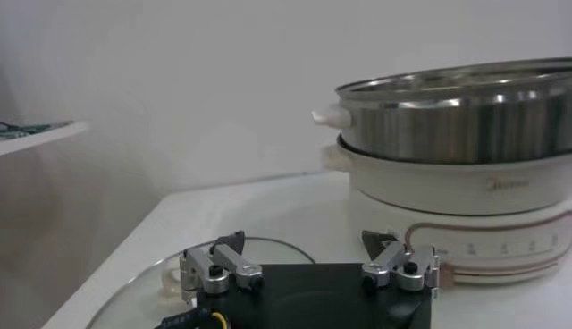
what depth is the surface at x=80, y=76 at
Use a full sentence.
From where the picture was taken, the surface at x=80, y=76 is about 0.666 meters away.
How do the steamer at x=456, y=116 and the surface at x=90, y=175 compare, which is closer to the camera? Use a full sentence.
Of the surface at x=90, y=175 and the steamer at x=456, y=116, the one nearer the lens is the steamer at x=456, y=116.
which one closer to camera, the surface at x=443, y=247 or the surface at x=103, y=40? Use a full sentence.
Between the surface at x=443, y=247 and the surface at x=103, y=40, the one that comes first in depth is the surface at x=443, y=247.
Between the surface at x=27, y=46 and the surface at x=395, y=138, which is nearer the lens? Use a full sentence.
For the surface at x=395, y=138 versus the surface at x=27, y=46, closer to the camera is the surface at x=395, y=138.
Report the depth value at the surface at x=235, y=26. Use a full sentence.
The surface at x=235, y=26 lies at roughly 0.634 meters from the camera.
How far is it from the steamer at x=456, y=116 over to the surface at x=27, y=46? Use a full sentence.
The real-world distance between the steamer at x=456, y=116 and the surface at x=27, y=46 is approximately 0.855 meters.
What is the true 3D distance from the surface at x=395, y=138 to the surface at x=103, y=40? Use a full sentence.
The straight-line distance between the surface at x=395, y=138 and the surface at x=103, y=40 is 0.669 meters.
If you stretched a string from the surface at x=80, y=76 straight to the surface at x=443, y=247, how long would it be? Use a full sentence.
The Euclidean distance from the surface at x=80, y=76 to the surface at x=443, y=247 measures 0.790 meters.
